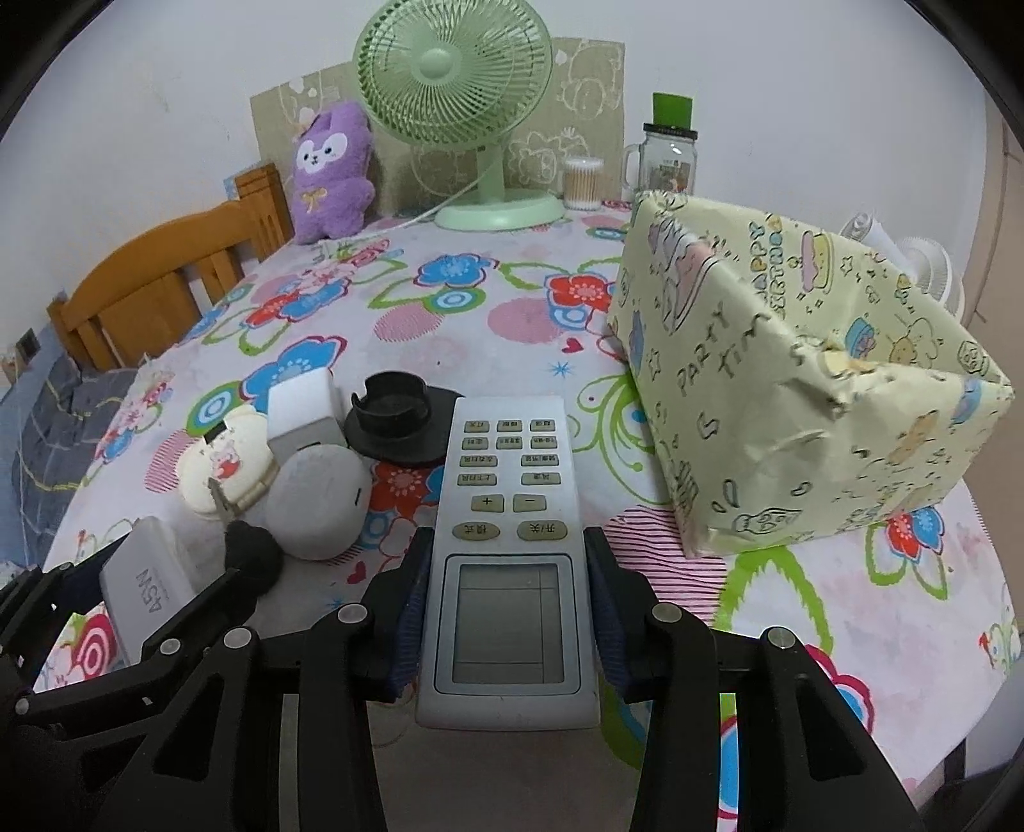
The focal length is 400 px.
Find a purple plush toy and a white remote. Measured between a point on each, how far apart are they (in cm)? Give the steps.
Purple plush toy: at (332, 194), depth ≈ 42.5 cm
White remote: at (506, 628), depth ≈ 8.9 cm
Offset in the image plane ≈ 44.9 cm
Depth offset = 42.5 - 8.9 = 33.6 cm
Distance = √(offset in the image plane² + depth offset²) = √(44.9² + 33.6²) = 56.1 cm
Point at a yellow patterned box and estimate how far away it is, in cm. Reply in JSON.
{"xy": [812, 397], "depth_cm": 6.9}
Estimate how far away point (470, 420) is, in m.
0.145
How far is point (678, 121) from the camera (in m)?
0.330
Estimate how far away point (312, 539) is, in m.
0.137
